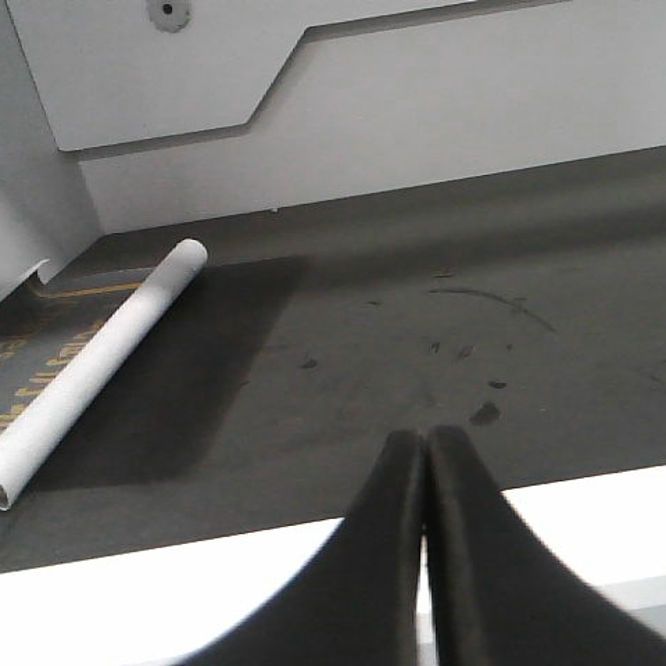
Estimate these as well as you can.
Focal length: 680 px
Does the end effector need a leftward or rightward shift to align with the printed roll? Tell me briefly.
Easy: left.

